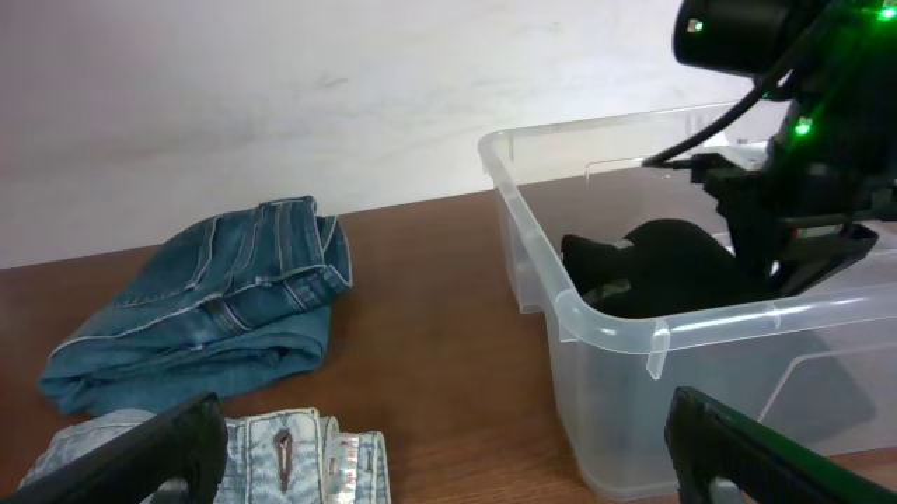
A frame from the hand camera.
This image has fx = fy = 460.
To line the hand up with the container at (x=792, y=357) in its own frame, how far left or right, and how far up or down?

The alignment correction needed for the container at (x=792, y=357) in the gripper's frame is 144 millimeters right and 50 millimeters down.

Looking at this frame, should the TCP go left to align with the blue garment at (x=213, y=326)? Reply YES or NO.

YES

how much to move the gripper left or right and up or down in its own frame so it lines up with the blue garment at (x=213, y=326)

To line the gripper up with the blue garment at (x=213, y=326) in its own frame, it should move 178 millimeters left and 128 millimeters down.

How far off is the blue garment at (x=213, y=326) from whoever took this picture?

The range from the camera to the blue garment at (x=213, y=326) is 341 millimeters.

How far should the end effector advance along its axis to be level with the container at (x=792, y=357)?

The forward distance from the fingertips along the gripper's pointing direction to the container at (x=792, y=357) is 80 millimeters.

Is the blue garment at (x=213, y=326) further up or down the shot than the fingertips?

The blue garment at (x=213, y=326) is further up in the shot.

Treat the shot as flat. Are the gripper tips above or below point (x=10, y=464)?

The gripper tips appear above point (x=10, y=464) in the shot.

